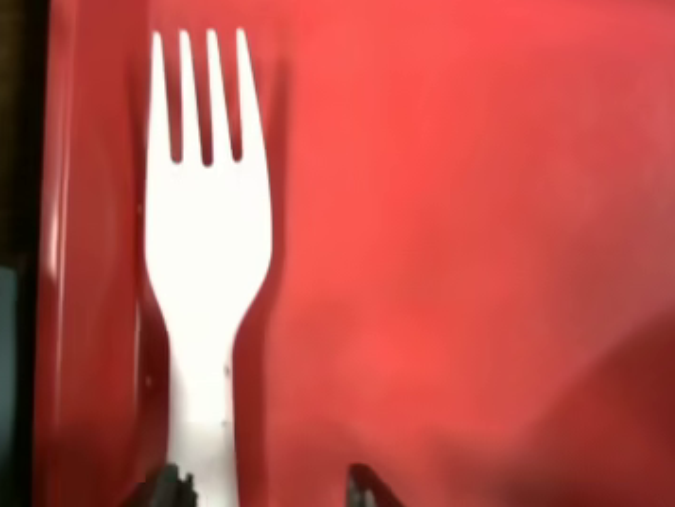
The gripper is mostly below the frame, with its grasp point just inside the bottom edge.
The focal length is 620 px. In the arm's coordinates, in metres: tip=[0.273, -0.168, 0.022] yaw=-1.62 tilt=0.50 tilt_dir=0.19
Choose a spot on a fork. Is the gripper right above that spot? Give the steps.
Fork: at (205, 199)
Going straight down, the gripper lands at: (281, 449)
Offset right in the picture ≈ -0.014 m
Offset up in the picture ≈ 0.050 m
Picture right, in the arm's axes = (cos(yaw), sin(yaw)) = (cos(-1.62), sin(-1.62)) = (-0.049, -0.999)
Picture up, in the arm's axes = (-sin(yaw), cos(yaw)) = (0.999, -0.049)
Move = offset right × picture right + offset up × picture up = -0.014 × (-0.049, -0.999) + 0.050 × (0.999, -0.049) = (0.051, 0.012) m
Target = tip + move = (0.273, -0.168) + (0.051, 0.012) = (0.324, -0.156) m
Distance to move = √(0.051² + 0.012²) = 0.052 m
Lined up (within 0.02 m)? 0.052 ≥ 0.02, so no
